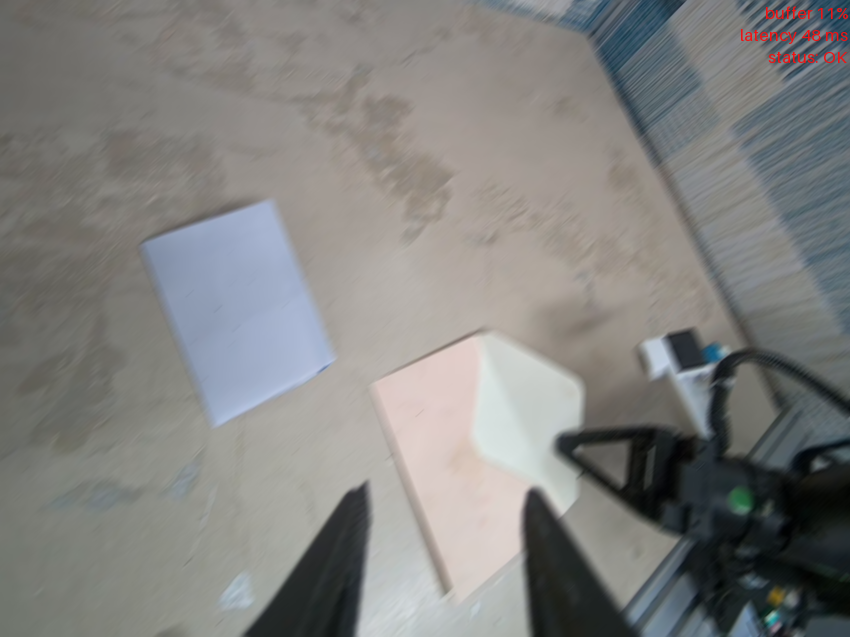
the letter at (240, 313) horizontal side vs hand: left
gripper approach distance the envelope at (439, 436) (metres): 0.174
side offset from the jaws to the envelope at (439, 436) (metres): left by 0.001
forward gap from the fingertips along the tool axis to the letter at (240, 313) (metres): 0.174
